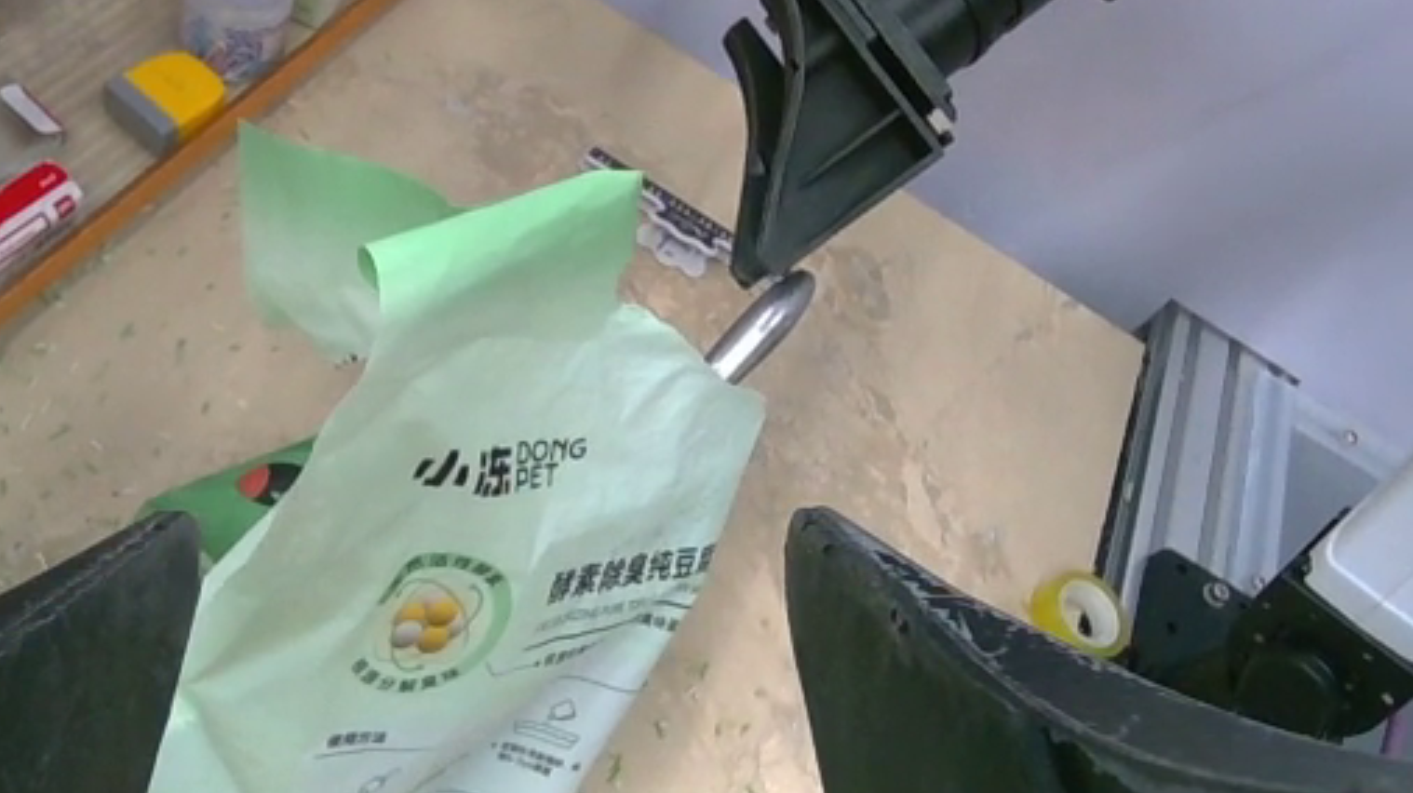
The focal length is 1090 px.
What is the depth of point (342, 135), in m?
0.614
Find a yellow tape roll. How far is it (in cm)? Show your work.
Position in the image: (1082, 612)
Endpoints: (1036, 587), (1126, 632)
Apparent span = √((1126 - 1036)² + (632 - 587)²) = 101 px
Real span ≈ 5.0 cm
Distance from the camera = focal length · real span / apparent span = 1090 · 5.0 / 101 = 54.0 cm
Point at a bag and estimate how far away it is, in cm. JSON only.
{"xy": [484, 596], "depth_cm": 29.7}
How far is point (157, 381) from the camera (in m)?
0.506
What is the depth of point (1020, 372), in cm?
66.9
